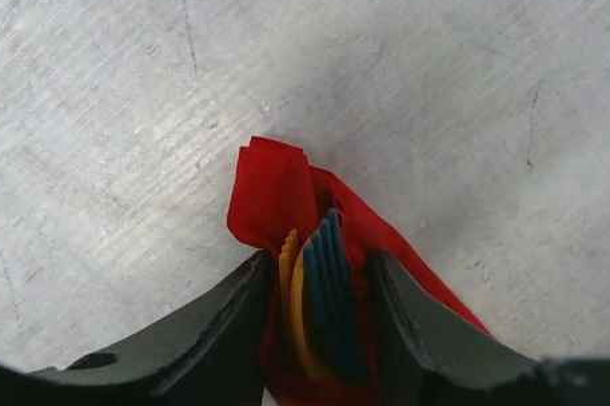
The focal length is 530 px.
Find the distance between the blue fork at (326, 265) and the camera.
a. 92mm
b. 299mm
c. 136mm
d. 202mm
c. 136mm
